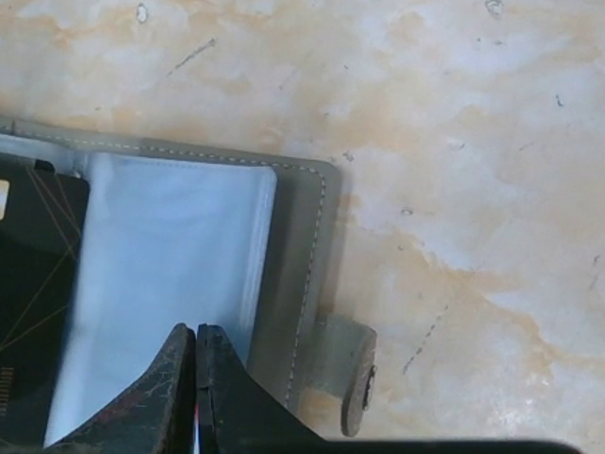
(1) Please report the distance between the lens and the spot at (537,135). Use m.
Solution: Its depth is about 0.169 metres.
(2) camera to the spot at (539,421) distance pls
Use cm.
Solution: Roughly 16.4 centimetres from the viewpoint.
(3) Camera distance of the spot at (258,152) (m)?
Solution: About 0.176 metres.
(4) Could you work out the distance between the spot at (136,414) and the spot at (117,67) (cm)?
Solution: 12.9 centimetres
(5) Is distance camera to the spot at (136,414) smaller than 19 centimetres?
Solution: Yes
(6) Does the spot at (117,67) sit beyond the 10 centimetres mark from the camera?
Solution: Yes
